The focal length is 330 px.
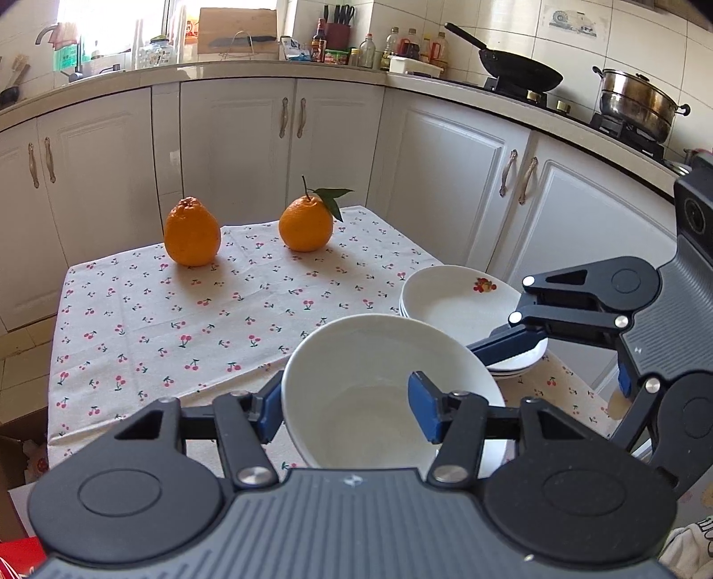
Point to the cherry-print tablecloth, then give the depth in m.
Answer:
(178, 320), 0.342 m

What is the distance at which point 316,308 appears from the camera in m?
0.396

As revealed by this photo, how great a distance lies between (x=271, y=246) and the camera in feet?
1.624

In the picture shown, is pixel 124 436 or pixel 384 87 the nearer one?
pixel 124 436

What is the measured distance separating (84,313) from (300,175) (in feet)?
3.207

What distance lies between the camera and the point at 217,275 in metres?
0.416

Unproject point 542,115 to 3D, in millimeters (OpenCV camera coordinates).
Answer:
(473, -459, 632)

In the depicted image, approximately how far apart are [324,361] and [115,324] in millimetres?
304

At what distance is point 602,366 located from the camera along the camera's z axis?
0.729 meters

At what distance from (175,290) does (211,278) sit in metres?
0.052

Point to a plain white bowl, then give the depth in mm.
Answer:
[356,378], 176 mm

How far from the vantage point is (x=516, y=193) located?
0.822 meters

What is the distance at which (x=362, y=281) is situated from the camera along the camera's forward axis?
1.502 ft

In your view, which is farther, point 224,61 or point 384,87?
point 384,87

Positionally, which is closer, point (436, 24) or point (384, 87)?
point (384, 87)

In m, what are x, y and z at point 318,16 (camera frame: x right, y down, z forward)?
(-0.163, -1.343, 1.141)

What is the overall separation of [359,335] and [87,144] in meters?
1.013

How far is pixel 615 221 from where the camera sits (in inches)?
23.85

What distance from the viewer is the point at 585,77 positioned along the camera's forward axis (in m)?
0.812
